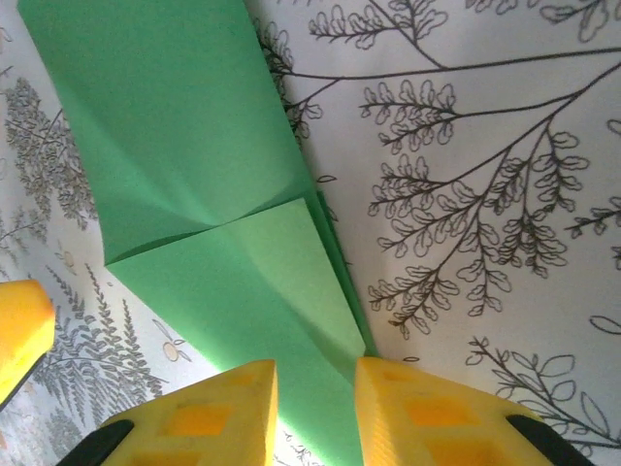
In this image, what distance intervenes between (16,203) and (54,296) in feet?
0.169

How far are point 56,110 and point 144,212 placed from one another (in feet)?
0.205

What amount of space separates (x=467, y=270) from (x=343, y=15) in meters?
0.056

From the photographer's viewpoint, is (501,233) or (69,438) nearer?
(501,233)

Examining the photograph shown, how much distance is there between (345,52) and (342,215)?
0.034m

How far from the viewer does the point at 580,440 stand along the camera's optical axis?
69 mm

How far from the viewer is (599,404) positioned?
0.066m

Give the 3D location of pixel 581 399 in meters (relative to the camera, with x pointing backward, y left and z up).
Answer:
(-0.067, -0.048, -0.030)

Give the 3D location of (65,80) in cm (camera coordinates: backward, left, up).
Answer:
(-13.5, 8.9, 5.5)

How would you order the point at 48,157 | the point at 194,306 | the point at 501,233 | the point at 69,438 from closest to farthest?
the point at 501,233
the point at 194,306
the point at 48,157
the point at 69,438

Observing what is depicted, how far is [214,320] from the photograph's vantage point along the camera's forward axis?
0.117 metres

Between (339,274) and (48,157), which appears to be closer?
(339,274)

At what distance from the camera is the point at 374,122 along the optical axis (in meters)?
0.076

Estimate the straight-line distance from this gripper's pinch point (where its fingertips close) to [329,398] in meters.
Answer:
0.010

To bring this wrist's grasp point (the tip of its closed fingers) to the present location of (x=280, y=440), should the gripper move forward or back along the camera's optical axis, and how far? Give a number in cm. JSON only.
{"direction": "forward", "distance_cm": 2.4}

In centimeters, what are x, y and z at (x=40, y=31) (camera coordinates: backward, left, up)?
(-13.5, 9.9, 7.3)

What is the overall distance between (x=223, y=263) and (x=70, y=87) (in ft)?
0.295

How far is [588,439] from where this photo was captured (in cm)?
6.8

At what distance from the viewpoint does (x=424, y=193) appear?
0.243ft

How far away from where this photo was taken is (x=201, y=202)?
10.8 centimetres

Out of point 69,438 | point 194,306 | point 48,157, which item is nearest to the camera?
point 194,306

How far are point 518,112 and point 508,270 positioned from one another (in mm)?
28

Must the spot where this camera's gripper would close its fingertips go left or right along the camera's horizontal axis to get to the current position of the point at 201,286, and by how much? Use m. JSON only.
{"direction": "left", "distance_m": 0.036}

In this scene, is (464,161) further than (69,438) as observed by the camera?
No

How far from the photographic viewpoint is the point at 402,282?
0.081m

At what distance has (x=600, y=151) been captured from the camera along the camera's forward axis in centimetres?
5.7

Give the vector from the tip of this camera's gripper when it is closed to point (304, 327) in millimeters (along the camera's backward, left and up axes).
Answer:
(-4, 4, 11)
